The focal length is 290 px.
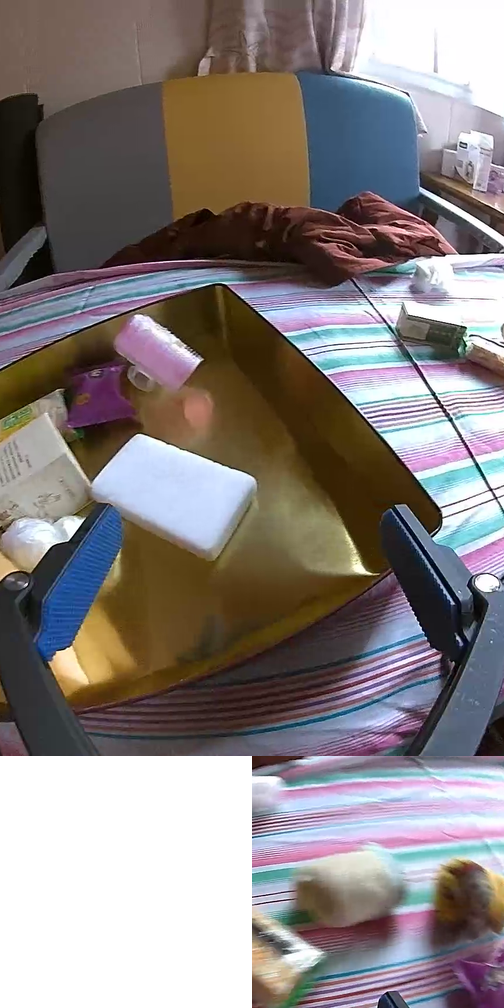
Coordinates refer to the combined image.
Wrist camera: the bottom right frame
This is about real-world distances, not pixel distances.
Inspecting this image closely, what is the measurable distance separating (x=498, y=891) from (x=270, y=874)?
7.36 inches

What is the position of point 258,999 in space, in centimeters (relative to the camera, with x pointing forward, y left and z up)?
(15.5, 7.0, -7.1)

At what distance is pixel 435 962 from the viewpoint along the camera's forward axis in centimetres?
21.1

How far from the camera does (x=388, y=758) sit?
377 mm

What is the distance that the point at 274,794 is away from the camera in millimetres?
279

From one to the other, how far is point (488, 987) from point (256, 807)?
25.9 centimetres

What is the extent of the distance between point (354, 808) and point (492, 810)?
0.18m

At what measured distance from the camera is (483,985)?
0.580 feet

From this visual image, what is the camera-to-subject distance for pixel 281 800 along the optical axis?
0.977 feet

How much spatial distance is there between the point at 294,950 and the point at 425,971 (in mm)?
96

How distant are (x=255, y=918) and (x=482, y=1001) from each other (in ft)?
0.54

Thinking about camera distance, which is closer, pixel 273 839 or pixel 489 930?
pixel 489 930

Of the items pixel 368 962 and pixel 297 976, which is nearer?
pixel 297 976

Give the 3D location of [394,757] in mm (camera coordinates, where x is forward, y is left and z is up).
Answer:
(379, -33, 170)

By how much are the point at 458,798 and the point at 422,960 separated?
0.23m

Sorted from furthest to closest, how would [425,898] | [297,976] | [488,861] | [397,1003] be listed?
[488,861], [425,898], [297,976], [397,1003]

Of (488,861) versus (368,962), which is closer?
(368,962)

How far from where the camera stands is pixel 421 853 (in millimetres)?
280

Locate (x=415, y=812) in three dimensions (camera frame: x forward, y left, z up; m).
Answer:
(0.319, -0.044, 0.076)

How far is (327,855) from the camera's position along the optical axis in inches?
10.20

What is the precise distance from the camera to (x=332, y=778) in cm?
33.8

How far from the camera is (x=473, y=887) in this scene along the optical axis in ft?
0.66

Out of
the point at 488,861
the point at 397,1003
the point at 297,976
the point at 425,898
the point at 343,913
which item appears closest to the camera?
the point at 397,1003
